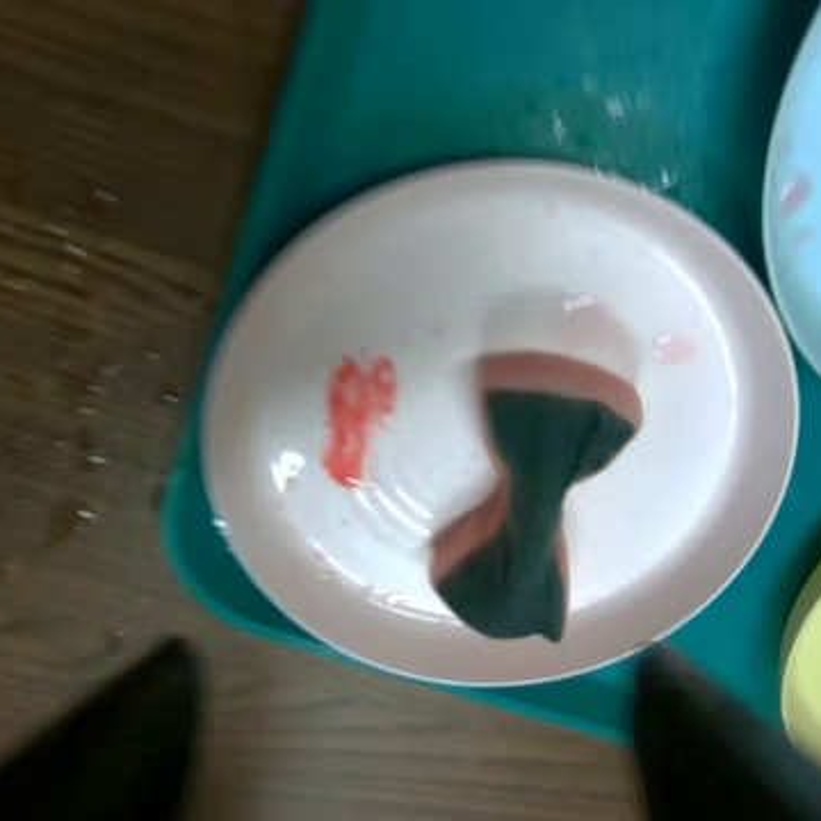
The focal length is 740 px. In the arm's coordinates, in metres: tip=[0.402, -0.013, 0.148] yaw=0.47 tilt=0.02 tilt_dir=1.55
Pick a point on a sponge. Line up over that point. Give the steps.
Sponge: at (564, 411)
Going straight down, the gripper lands at: (411, 316)
Offset right in the picture: about 0.045 m
Offset up in the picture: about -0.020 m
Picture right, in the arm's axes = (cos(yaw), sin(yaw)) = (cos(0.47), sin(0.47)) = (0.892, 0.453)
Picture up, in the arm's axes = (-sin(yaw), cos(yaw)) = (-0.453, 0.892)
Move = offset right * picture right + offset up * picture up = 0.045 * (0.892, 0.453) + (-0.020) * (-0.453, 0.892) = (0.049, 0.003) m
Goal = tip + move = (0.402, -0.013) + (0.049, 0.003) = (0.451, -0.010) m
Length of the move = sqrt(0.049^2 + 0.003^2) = 0.049 m
Already lined up (within 0.02 m)? 0.049 >= 0.02, so no
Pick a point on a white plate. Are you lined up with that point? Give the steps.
White plate: at (473, 263)
Going straight down, the gripper lands at: (411, 316)
Offset right in the picture: about 0.018 m
Offset up in the picture: about 0.017 m
Picture right, in the arm's axes = (cos(yaw), sin(yaw)) = (cos(0.47), sin(0.47)) = (0.892, 0.453)
Picture up, in the arm's axes = (-sin(yaw), cos(yaw)) = (-0.453, 0.892)
Move = offset right * picture right + offset up * picture up = 0.018 * (0.892, 0.453) + 0.017 * (-0.453, 0.892) = (0.008, 0.023) m
Goal = tip + move = (0.402, -0.013) + (0.008, 0.023) = (0.410, 0.010) m
Length of the move = sqrt(0.008^2 + 0.023^2) = 0.024 m
Lined up (within 0.02 m)? 0.024 >= 0.02, so no
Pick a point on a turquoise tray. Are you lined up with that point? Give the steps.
Turquoise tray: at (626, 87)
Going straight down, the gripper lands at: (411, 316)
Offset right in the picture: about 0.059 m
Offset up in the picture: about 0.067 m
Picture right, in the arm's axes = (cos(yaw), sin(yaw)) = (cos(0.47), sin(0.47)) = (0.892, 0.453)
Picture up, in the arm's axes = (-sin(yaw), cos(yaw)) = (-0.453, 0.892)
Move = offset right * picture right + offset up * picture up = 0.059 * (0.892, 0.453) + 0.067 * (-0.453, 0.892) = (0.022, 0.086) m
Goal = tip + move = (0.402, -0.013) + (0.022, 0.086) = (0.424, 0.073) m
Length of the move = sqrt(0.022^2 + 0.086^2) = 0.089 m
Lined up (within 0.02 m)? 0.089 >= 0.02, so no
